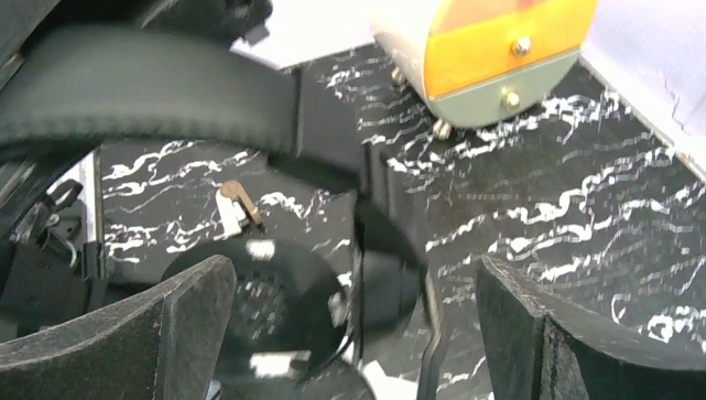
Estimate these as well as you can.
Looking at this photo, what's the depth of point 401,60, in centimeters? Its depth is about 57.9 centimeters.
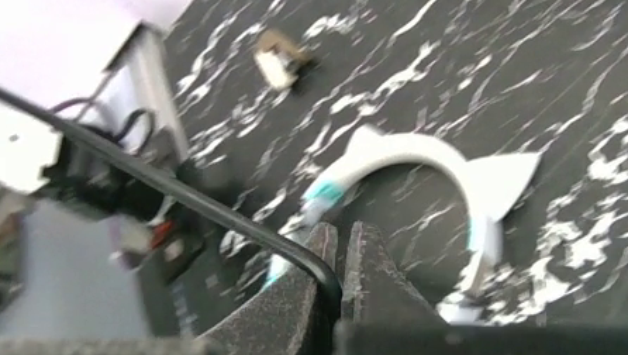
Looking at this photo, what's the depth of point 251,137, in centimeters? Its depth is about 63.9 centimeters.
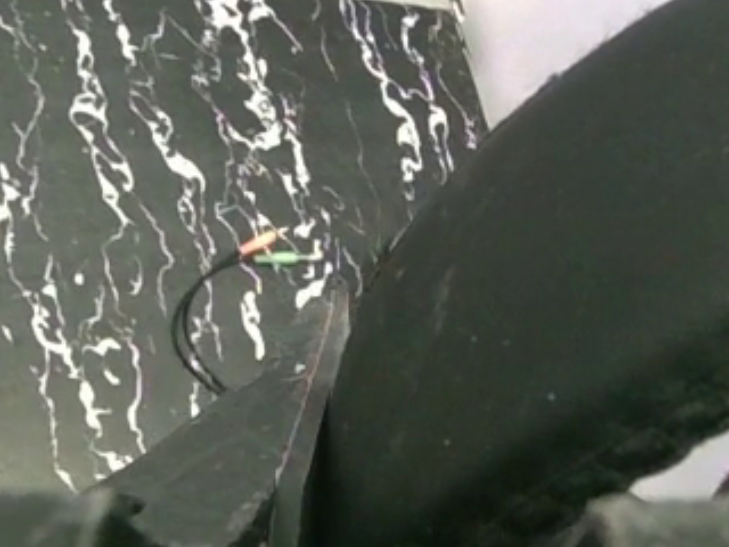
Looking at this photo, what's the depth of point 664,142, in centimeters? Its depth is about 6.9 centimeters.
